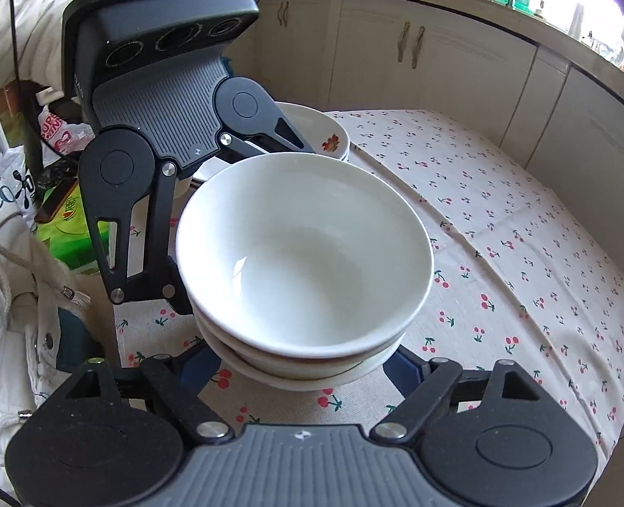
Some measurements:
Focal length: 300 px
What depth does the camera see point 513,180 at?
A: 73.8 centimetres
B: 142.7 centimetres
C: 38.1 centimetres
C

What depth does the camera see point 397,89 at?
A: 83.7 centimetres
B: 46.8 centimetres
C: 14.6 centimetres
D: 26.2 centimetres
A

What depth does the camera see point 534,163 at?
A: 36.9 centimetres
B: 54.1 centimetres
B

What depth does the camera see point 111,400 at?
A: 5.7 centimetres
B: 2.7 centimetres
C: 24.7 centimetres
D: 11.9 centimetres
A

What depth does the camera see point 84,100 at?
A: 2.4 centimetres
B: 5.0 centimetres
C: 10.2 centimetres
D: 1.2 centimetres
C

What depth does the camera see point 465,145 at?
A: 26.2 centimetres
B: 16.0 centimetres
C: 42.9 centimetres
C

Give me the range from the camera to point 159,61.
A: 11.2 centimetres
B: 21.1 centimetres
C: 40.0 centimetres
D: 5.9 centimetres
A

